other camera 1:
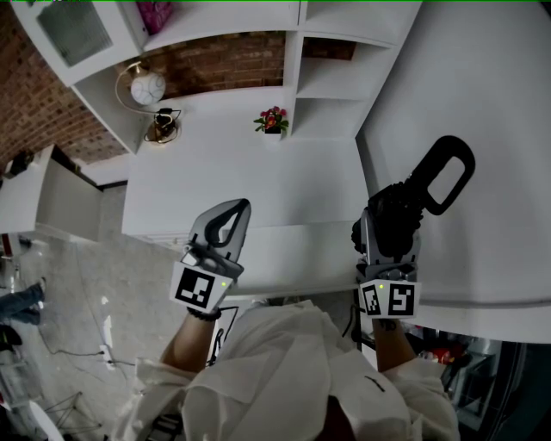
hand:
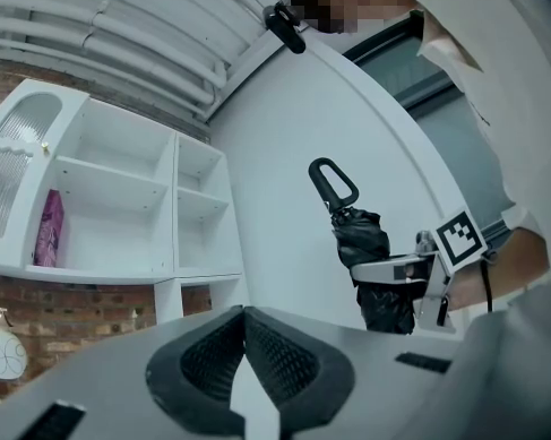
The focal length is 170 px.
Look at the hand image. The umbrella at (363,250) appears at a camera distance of 9.9 inches.
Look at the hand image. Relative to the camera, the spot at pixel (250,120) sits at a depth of 43.7 inches.
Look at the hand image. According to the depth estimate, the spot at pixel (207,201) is 27.6 inches from the camera.
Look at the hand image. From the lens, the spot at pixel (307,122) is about 32.9 inches away.
